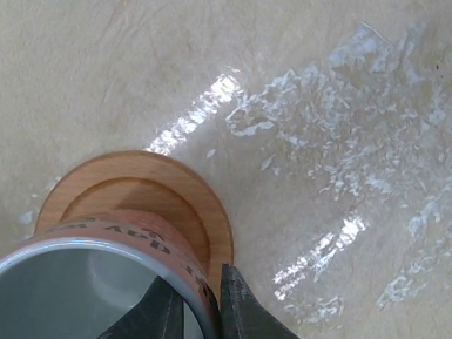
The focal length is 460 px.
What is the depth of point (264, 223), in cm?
20.9
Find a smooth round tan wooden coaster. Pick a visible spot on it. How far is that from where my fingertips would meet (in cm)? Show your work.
Where the fingertips would meet: at (203, 276), depth ≈ 14.9 cm
Smooth round tan wooden coaster: at (142, 181), depth ≈ 20.1 cm
Ahead = object depth − fingertip depth = 20.1 − 14.9 = 5.2 cm
Right of the fingertips ≈ -2.7 cm
Down from the fingertips ≈ -3.5 cm
Distance = √(ahead² + right² + down²) = √(5.2² + (-2.7)² + (-3.5)²) = 6.8 cm
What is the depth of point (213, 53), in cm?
19.9
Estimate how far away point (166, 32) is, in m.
0.198
